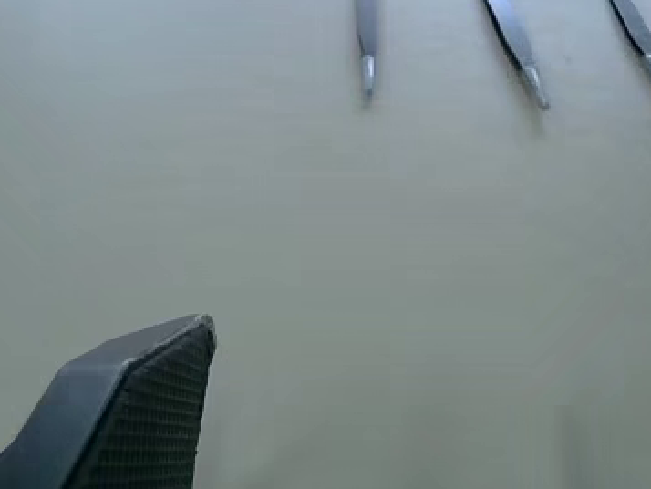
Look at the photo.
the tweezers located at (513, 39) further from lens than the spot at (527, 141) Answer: yes
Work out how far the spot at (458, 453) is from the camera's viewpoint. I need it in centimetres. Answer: Maybe 14.4 centimetres.
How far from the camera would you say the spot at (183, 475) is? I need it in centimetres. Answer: I'd estimate 8.9 centimetres.
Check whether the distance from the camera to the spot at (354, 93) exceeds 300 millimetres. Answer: no
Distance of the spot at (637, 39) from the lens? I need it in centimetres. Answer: Estimated at 26.8 centimetres.
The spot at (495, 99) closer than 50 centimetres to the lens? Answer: yes
